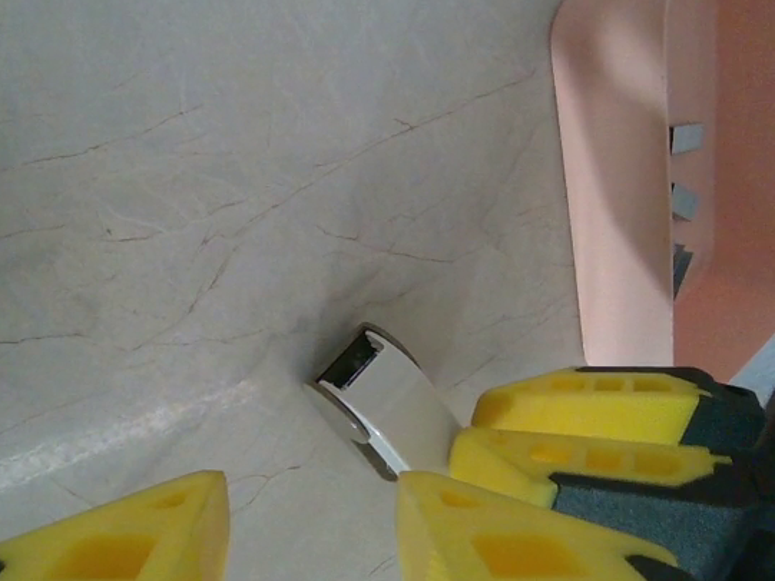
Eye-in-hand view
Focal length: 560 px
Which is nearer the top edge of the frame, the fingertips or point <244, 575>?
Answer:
The fingertips are nearer the top of the frame than point <244, 575>.
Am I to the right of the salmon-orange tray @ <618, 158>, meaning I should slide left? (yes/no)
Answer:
no
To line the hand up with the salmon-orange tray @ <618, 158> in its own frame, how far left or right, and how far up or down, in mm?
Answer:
It's 111 mm to the right and 26 mm up.
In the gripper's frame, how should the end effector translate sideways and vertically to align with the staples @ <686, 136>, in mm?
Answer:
To center the staples @ <686, 136> on the tool axis, the gripper moves 174 mm to the right and 23 mm up.
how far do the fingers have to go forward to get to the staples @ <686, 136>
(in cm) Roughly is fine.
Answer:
Roughly 19 cm ahead of the tips.
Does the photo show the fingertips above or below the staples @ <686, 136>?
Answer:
The fingertips appear below the staples @ <686, 136> in the photo.
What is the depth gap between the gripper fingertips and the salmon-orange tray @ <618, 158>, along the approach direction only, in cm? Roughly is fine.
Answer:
Close to 13 cm.
